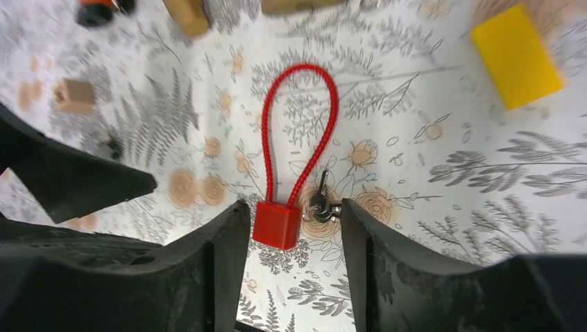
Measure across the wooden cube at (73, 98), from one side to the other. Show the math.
Real span ≈ 3.8 cm
Edge pixels: (72, 112), (76, 80)
Span in pixels = √((76 − 72)² + (112 − 80)²) = 32 px
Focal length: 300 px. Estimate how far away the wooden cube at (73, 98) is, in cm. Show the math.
Depth = focal length × real span ÷ span in pixels = 300 × 3.8 ÷ 32 = 35.6 cm
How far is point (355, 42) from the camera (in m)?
0.21
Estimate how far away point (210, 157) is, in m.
0.28
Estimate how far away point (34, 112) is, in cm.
43.8
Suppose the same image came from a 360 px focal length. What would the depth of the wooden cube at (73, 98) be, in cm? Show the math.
Depth = focal length × real span ÷ span in pixels = 360 × 3.8 ÷ 32 = 42.8 cm
